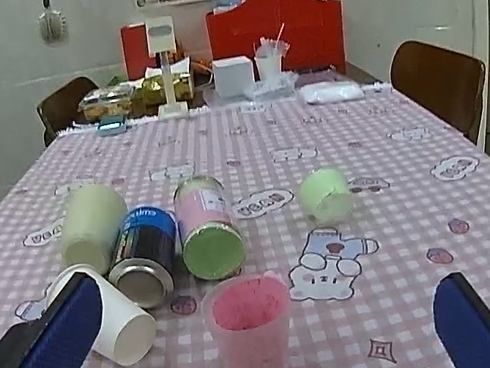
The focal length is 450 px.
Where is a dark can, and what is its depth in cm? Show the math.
Location: (143, 254)
Opposite edges: (114, 250), (173, 262)
Apparent size = √((173 − 114)² + (262 − 250)²) = 60 px
Real size ≈ 5.9 cm
Distance = focal length × real size ÷ apparent size = 450 × 5.9 ÷ 60 = 44.2 cm
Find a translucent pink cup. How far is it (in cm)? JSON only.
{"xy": [249, 311], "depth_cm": 35.1}
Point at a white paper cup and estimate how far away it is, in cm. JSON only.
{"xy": [127, 334], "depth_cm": 34.6}
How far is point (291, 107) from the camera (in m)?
1.026
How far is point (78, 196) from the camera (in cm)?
52.1
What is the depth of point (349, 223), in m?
0.549
